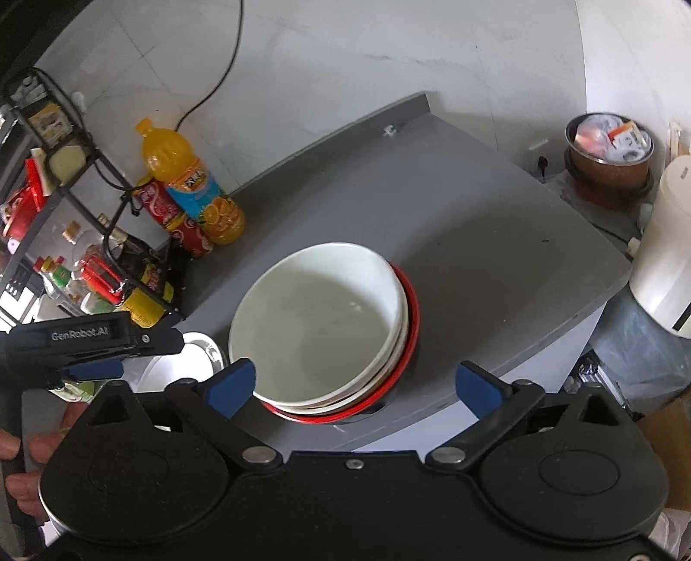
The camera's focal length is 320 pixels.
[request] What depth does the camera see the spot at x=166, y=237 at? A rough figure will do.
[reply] The camera is 592 mm from the spot at x=166, y=237.
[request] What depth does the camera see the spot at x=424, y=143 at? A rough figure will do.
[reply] The camera is 511 mm from the spot at x=424, y=143.
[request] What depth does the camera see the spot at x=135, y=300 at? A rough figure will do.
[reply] The camera is 425 mm from the spot at x=135, y=300.
